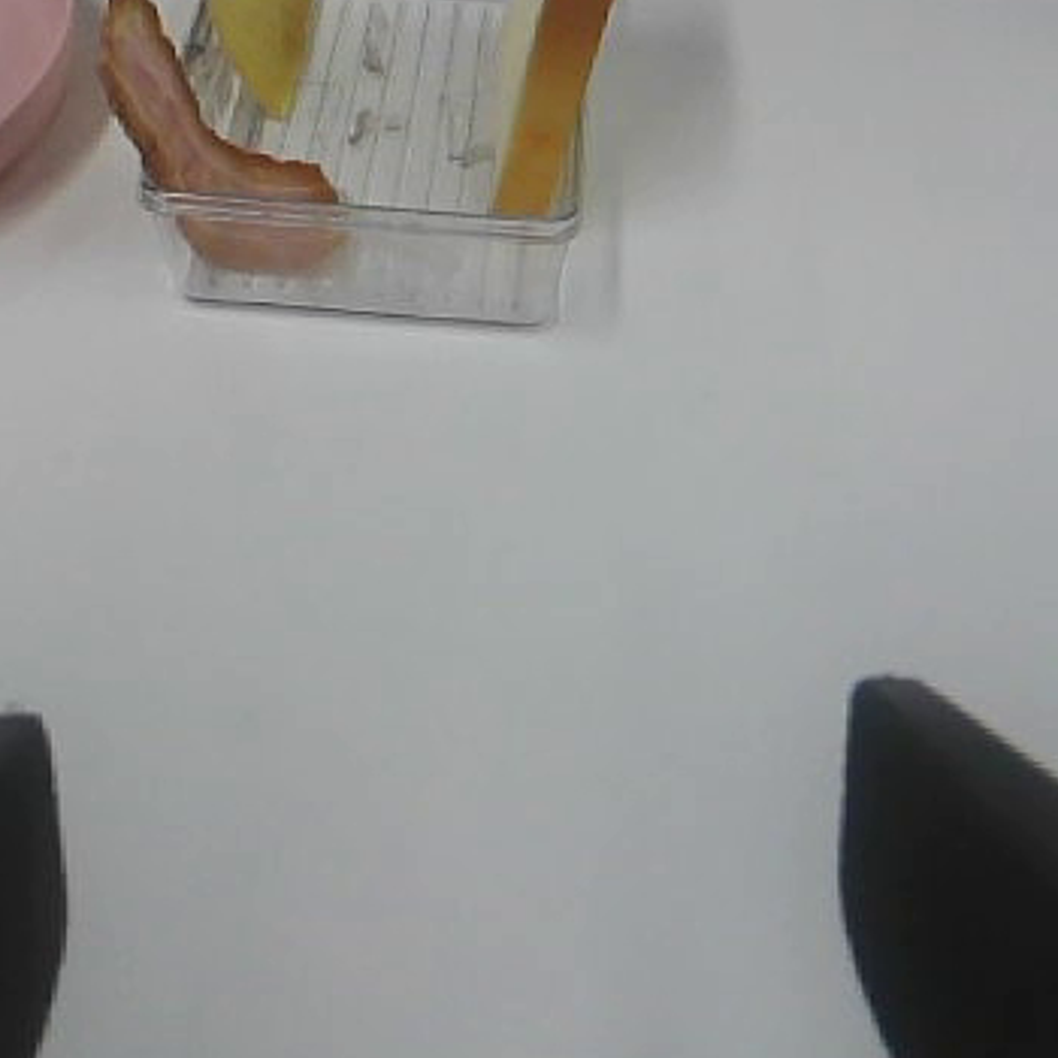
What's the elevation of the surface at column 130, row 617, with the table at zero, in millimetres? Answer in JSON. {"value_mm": 0}
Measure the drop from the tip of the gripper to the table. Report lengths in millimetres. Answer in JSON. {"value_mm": 234}
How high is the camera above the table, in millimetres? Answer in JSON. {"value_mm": 347}
